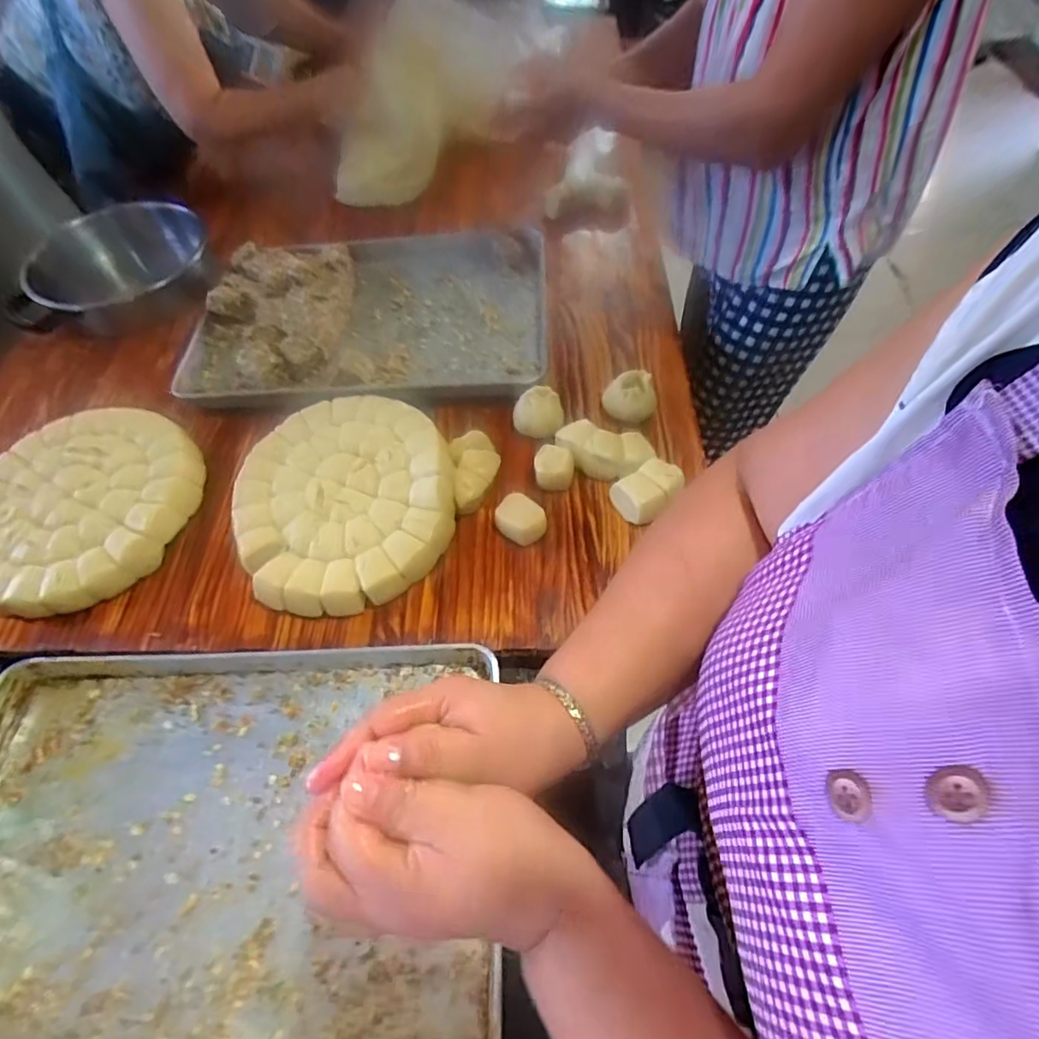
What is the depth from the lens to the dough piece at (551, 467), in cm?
78.4
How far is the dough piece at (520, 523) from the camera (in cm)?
74.4
